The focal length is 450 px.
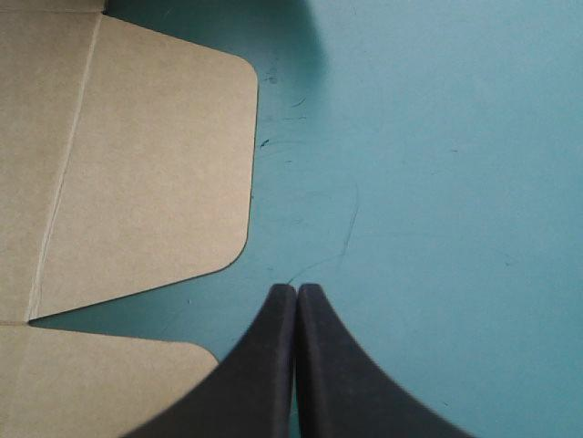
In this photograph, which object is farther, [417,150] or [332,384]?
[417,150]

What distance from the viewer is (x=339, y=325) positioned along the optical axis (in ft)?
0.31

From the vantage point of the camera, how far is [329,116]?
0.24m

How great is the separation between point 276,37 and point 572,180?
6.68 inches

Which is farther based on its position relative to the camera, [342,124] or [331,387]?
[342,124]

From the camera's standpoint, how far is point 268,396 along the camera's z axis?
7.0 centimetres

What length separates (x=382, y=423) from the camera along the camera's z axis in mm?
62

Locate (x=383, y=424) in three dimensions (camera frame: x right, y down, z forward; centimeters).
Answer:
(1.3, 3.1, 6.2)

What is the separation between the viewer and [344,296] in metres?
0.21

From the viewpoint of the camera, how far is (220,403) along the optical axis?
2.65 inches

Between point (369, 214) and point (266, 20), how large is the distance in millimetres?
125

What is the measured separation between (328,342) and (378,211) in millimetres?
141

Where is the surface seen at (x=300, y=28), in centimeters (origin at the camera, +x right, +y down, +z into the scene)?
(0.5, -9.5, 25.3)

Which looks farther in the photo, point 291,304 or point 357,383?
point 291,304

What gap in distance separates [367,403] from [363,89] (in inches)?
7.68

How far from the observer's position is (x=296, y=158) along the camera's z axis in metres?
0.23

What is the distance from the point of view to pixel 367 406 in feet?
0.22
